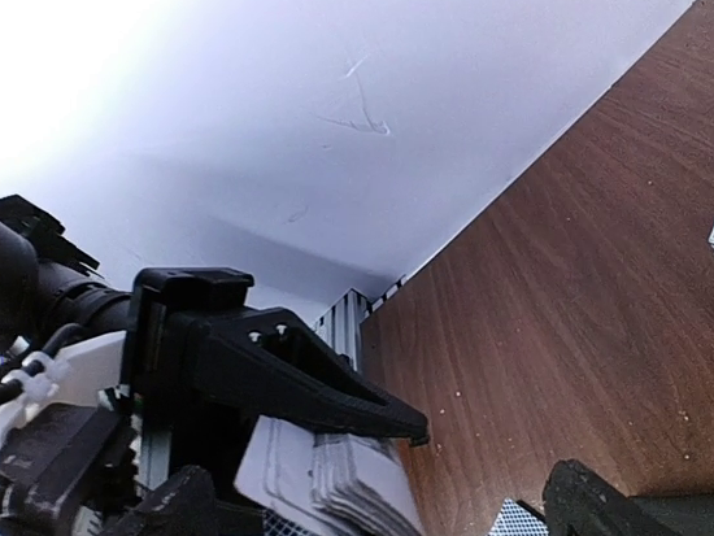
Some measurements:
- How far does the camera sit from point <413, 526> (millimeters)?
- 93 millimeters.
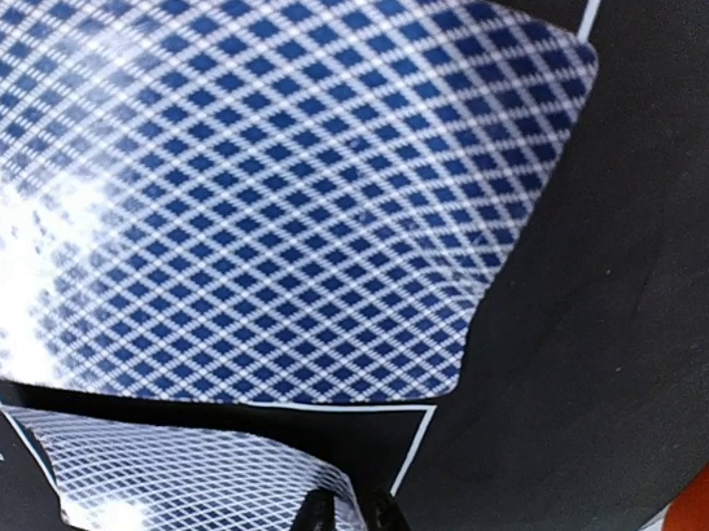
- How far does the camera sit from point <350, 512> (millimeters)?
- 96 millimeters.
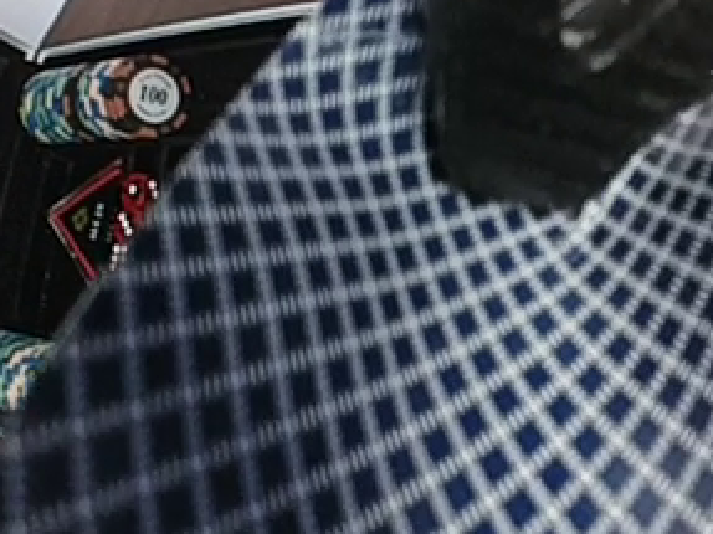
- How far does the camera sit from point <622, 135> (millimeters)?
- 71 millimeters.
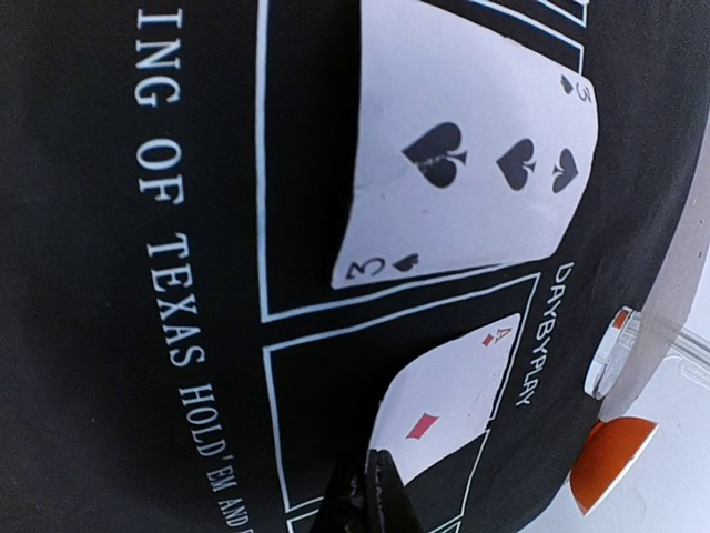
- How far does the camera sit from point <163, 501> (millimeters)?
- 77 millimeters.
